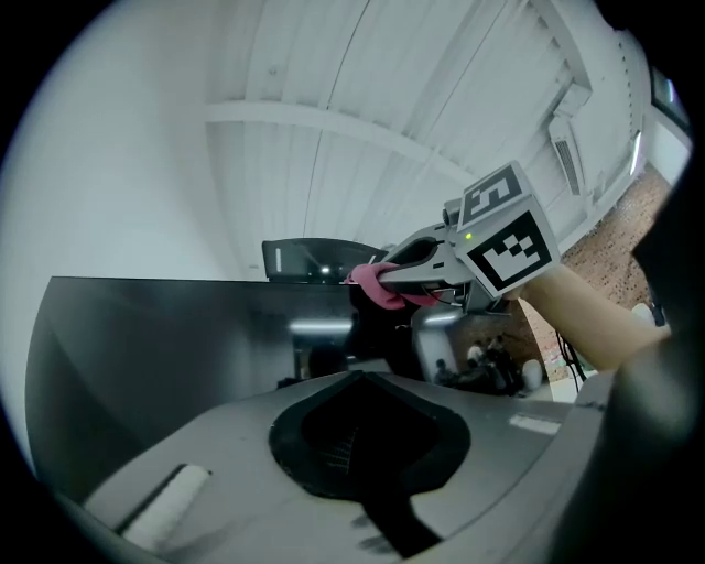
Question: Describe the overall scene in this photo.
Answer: A fisheye view shows a hand-held gripper with black-and-white square markers holding a pink cloth against the top of a dark, glossy screen. A person's arm reaches in from the right, and people are reflected in the screen. Behind it are a pale wall, a white ribbed ceiling and some brick wall on the right.

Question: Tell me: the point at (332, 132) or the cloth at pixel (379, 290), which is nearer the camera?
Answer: The cloth at pixel (379, 290).

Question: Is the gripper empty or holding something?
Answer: The gripper is closed on a piece of pink cloth.

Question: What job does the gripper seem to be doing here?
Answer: It seems to be wiping a dark, glossy screen with a cloth.

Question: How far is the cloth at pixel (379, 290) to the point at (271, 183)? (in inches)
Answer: 52.4 in.

